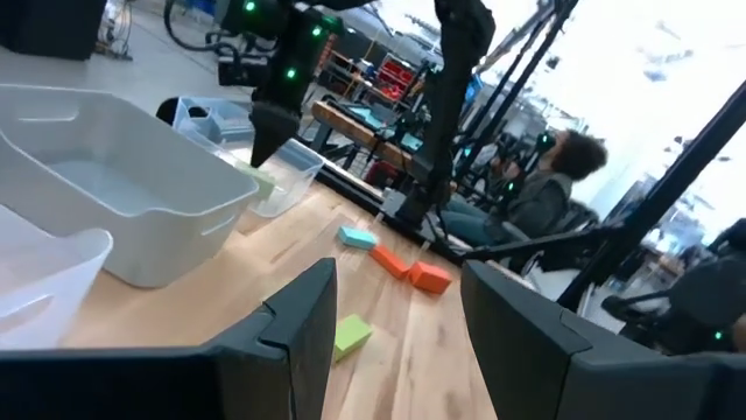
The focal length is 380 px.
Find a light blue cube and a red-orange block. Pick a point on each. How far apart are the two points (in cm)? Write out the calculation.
Light blue cube: pixel (356, 238), depth: about 57.4 cm
Red-orange block: pixel (428, 278), depth: about 56.9 cm
Difference in the image plane: about 12.4 cm
Depth difference = 57.4 - 56.9 = 0.5 cm
Distance = sqrt(difference in the image plane^2 + depth difference^2) = sqrt(12.4^2 + 0.5^2) = 12.4 cm
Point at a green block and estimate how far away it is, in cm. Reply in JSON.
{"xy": [353, 330], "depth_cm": 36.9}
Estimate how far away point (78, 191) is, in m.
0.264
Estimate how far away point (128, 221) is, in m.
0.264
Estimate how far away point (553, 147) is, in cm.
179.3
